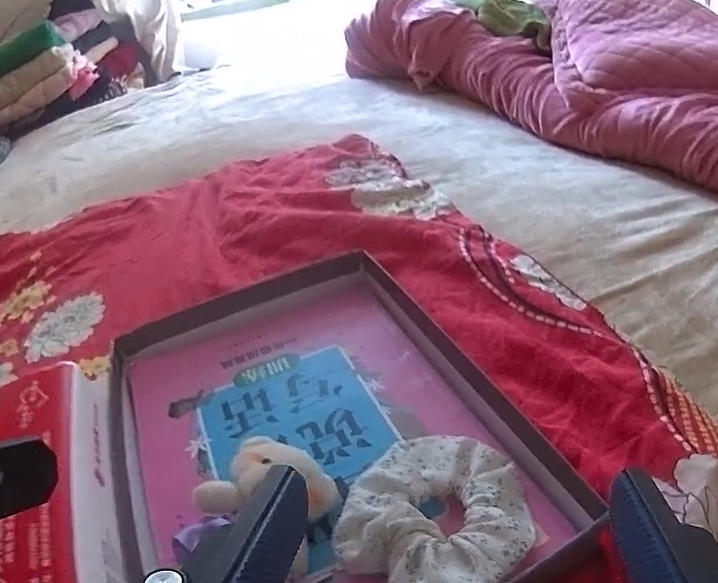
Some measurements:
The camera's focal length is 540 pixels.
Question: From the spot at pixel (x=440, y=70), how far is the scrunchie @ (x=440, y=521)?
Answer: 920 mm

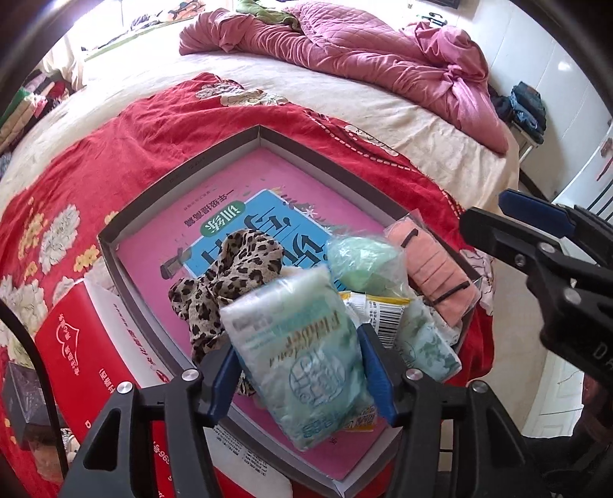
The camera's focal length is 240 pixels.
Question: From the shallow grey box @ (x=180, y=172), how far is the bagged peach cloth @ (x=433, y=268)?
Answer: 256 mm

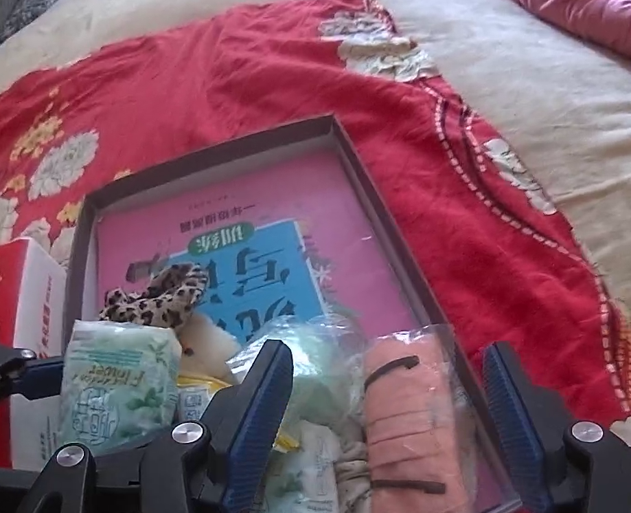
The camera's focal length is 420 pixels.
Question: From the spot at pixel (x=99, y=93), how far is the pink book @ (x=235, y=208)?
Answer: 368 mm

